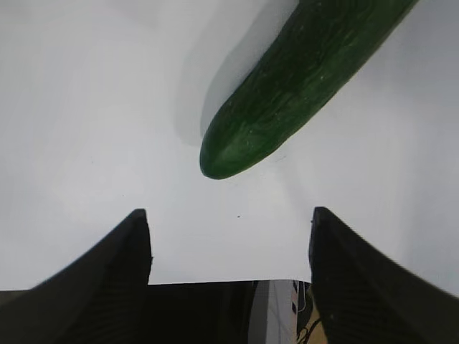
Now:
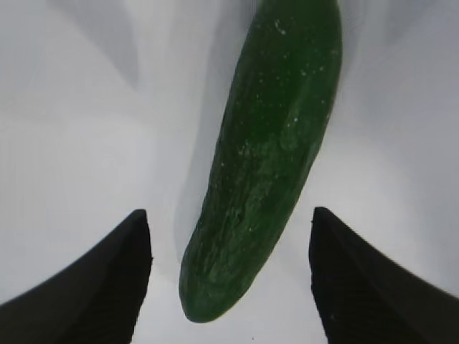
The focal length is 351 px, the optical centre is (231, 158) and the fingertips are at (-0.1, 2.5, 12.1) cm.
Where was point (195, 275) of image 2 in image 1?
[241, 118]
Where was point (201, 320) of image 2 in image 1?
[216, 176]
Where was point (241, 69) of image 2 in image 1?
out of view
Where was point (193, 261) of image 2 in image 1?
[240, 107]
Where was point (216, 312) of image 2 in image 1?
[239, 167]
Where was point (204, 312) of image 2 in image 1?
[228, 164]
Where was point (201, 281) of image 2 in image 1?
[245, 125]
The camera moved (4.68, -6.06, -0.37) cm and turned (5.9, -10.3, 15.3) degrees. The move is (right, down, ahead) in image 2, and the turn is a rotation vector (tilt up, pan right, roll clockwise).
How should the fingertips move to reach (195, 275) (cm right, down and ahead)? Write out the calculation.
Match in image 1: (241, 118)
Lens distortion: small
Corrected for the turn = (241, 118) rotated by (-5.9, 10.3, -15.3) degrees = (298, 144)
Disparity in y = 144 - 275 = -131 px
Pixels from centre = 144 - 158 = -14 px
Depth = (focal length * move down - pixels from centre * move ahead) / disparity = (351 * (-6.06) - (-14) * (-0.37)) / (-131) = (-2127.06 - 5.18) / (-131) = -2132.24 / (-131) = 16.3 cm
Right of the camera = (x - centre x) * depth / focal length = (195 - 231) * 16.3 / 351 = -1.7 cm
Down from the camera = (y - centre y) * depth / focal length = (275 - 158) * 16.3 / 351 = 5.4 cm
From the fingertips = (right, down, depth) - fingertips = (-1.7, 5.4, 16.3) - (-0.1, 2.5, 12.1) = (-1.6, 2.9, 4.2) cm
Is that point where the fingertips would close? no
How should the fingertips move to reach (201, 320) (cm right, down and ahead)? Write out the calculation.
Match in image 1: (216, 176)
Lens distortion: small
Corrected for the turn = (216, 176) rotated by (-5.9, 10.3, -15.3) degrees = (289, 207)
Disparity in y = 207 - 320 = -113 px
Pixels from centre = 207 - 158 = 49 px
Depth = (focal length * move down - pixels from centre * move ahead) / disparity = (351 * (-6.06) - 49 * (-0.37)) / (-113) = (-2127.06 - (-18.13)) / (-113) = -2108.93 / (-113) = 18.7 cm
Right of the camera = (x - centre x) * depth / focal length = (201 - 231) * 18.7 / 351 = -1.6 cm
Down from the camera = (y - centre y) * depth / focal length = (320 - 158) * 18.7 / 351 = 8.6 cm
From the fingertips = (right, down, depth) - fingertips = (-1.6, 8.6, 18.7) - (-0.1, 2.5, 12.1) = (-1.5, 6.1, 6.6) cm
Is that point where the fingertips would close? no
